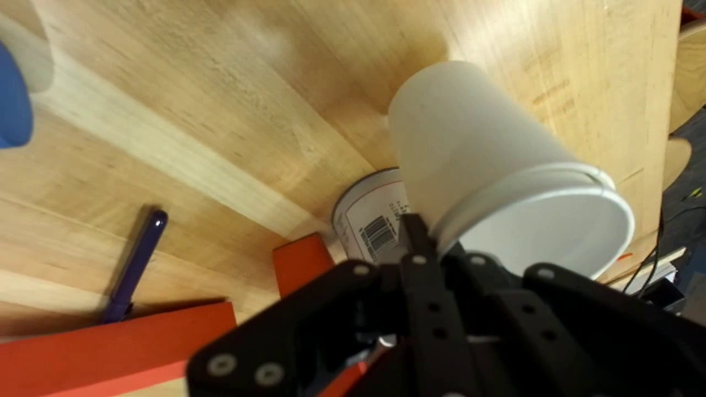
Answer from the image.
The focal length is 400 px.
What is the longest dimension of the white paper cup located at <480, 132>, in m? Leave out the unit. 0.128
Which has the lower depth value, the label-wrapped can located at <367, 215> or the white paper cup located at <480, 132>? white paper cup
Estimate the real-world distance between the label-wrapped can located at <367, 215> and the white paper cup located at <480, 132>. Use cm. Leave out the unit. 10.1
